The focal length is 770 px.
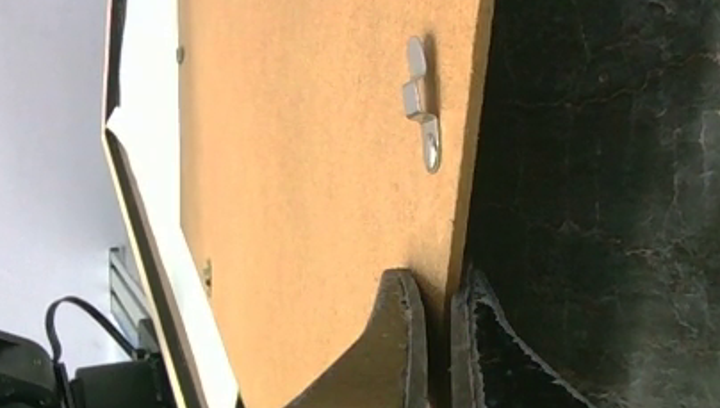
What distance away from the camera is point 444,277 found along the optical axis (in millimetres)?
126

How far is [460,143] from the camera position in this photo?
0.392ft

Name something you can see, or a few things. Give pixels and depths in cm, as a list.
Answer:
- board (307, 34): 21.6 cm
- small metal clip (421, 102): 13.3 cm

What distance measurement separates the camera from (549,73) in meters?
0.195

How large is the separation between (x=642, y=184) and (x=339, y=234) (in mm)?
73

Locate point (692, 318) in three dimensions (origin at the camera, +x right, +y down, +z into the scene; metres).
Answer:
(0.070, 0.024, 0.156)

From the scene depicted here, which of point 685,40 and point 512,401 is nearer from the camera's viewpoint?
point 512,401

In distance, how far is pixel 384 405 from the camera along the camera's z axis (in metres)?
0.082

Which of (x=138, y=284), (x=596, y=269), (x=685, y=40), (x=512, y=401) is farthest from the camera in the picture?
(x=138, y=284)

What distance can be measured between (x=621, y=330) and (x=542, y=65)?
71mm

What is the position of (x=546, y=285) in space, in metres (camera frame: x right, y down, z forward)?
(0.050, 0.022, 0.200)

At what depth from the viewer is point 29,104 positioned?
0.821 metres

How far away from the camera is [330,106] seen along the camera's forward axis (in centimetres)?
19.5

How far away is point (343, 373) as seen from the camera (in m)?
0.093

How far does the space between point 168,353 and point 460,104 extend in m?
0.481

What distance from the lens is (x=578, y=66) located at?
0.605 feet

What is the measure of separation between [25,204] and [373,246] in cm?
75.3

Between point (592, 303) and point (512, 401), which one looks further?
point (592, 303)
